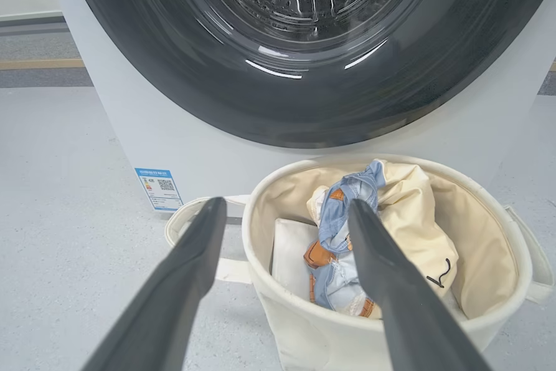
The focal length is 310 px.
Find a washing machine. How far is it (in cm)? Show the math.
Pixel: (269, 61)
Endpoints: (94, 84), (541, 84)
Size in pixels = 541 - 94 = 447 px
True size ≈ 60.1 cm
Distance from the camera = focal length × true size / size in pixels = 310 × 60.1 / 447 = 41.7 cm
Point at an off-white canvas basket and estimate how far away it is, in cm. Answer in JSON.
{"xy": [330, 343], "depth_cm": 32.2}
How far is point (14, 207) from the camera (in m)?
0.712
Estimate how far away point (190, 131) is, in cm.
47.8
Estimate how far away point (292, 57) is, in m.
0.387
